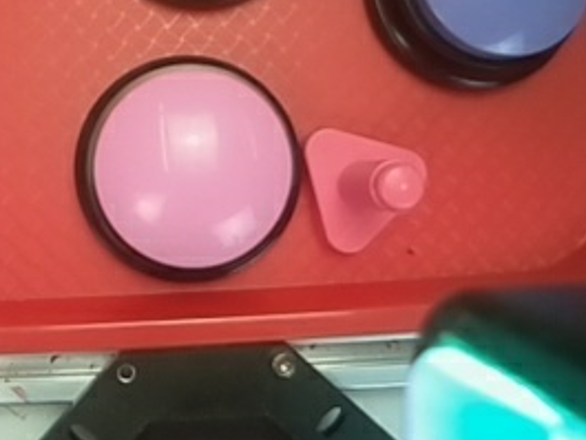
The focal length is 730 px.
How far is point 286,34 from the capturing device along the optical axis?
293 millimetres

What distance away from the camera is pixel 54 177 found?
0.275 meters

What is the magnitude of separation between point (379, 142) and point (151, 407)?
0.441ft

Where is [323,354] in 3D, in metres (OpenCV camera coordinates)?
(0.012, 0.053, 0.300)

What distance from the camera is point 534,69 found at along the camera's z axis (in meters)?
0.304

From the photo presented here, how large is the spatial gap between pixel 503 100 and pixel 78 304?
7.47 inches

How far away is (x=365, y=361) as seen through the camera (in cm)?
30.3

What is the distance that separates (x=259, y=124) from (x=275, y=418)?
0.360ft

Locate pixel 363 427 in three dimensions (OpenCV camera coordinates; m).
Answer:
(0.027, 0.078, 0.291)

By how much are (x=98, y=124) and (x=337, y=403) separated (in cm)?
13.8

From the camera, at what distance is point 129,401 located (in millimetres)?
274

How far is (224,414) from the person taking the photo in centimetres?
27.9

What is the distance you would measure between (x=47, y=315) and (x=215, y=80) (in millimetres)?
109

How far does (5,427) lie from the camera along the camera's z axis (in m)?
0.277

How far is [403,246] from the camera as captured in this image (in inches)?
12.03

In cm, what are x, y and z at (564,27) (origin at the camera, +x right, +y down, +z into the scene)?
(10.5, -7.4, 29.3)

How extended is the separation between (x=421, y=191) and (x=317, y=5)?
84mm

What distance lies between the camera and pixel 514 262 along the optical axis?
316 mm
